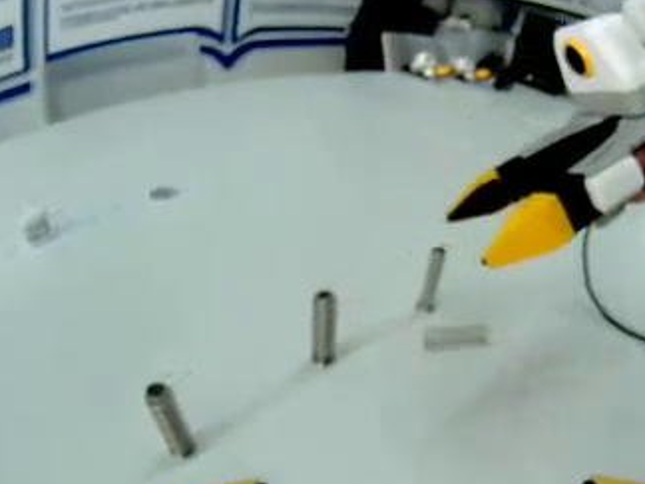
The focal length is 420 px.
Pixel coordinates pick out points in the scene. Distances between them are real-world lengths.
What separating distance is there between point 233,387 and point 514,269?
0.295 metres

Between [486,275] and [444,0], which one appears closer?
[486,275]

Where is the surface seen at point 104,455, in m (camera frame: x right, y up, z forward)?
(-0.145, -0.124, 0.217)

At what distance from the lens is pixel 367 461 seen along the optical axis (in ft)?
0.733

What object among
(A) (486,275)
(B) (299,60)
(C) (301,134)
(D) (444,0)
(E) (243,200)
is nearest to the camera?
(A) (486,275)

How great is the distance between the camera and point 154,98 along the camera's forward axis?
0.963m

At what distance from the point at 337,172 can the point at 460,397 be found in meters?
0.384

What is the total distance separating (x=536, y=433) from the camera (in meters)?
0.233

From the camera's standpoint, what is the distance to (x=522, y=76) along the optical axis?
6.840 feet

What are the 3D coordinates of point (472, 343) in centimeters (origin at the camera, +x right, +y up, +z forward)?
(11.6, -7.9, 30.7)

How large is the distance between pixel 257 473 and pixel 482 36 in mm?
2703

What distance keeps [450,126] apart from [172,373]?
752mm

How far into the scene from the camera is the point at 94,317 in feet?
1.048

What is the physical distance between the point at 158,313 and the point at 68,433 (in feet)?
0.413

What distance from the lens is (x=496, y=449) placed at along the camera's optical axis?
0.225 meters

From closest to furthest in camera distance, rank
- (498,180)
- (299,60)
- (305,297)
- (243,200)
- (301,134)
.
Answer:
(498,180) < (305,297) < (243,200) < (301,134) < (299,60)

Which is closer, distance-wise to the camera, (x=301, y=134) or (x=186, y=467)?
(x=186, y=467)

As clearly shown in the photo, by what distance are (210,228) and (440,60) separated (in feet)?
4.622

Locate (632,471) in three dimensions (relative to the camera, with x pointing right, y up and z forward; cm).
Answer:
(20.1, -15.3, 19.6)

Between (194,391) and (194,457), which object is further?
(194,391)

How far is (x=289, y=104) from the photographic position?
89.8 cm

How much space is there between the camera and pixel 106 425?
23.6cm

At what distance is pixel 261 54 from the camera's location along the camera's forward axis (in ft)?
7.558
